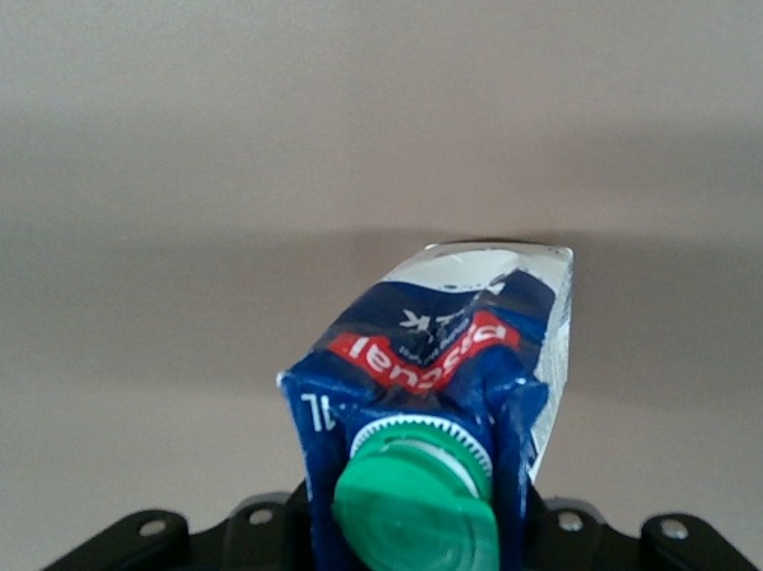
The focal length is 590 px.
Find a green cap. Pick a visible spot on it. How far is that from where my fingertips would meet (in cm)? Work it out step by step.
Where the fingertips would meet: pixel (427, 471), depth ≈ 16.4 cm
Green cap: pixel (412, 512), depth ≈ 10.4 cm
Ahead = object depth − fingertip depth = 10.4 − 16.4 = -6.0 cm
Right of the fingertips ≈ 0.1 cm
Down from the fingertips ≈ -1.4 cm
Straight-line distance = √(ahead² + right² + down²) = √((-6.0)² + 0.1² + (-1.4)²) = 6.2 cm
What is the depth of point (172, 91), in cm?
27.6
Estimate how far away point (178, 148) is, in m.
0.28
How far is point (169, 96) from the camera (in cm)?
27.7
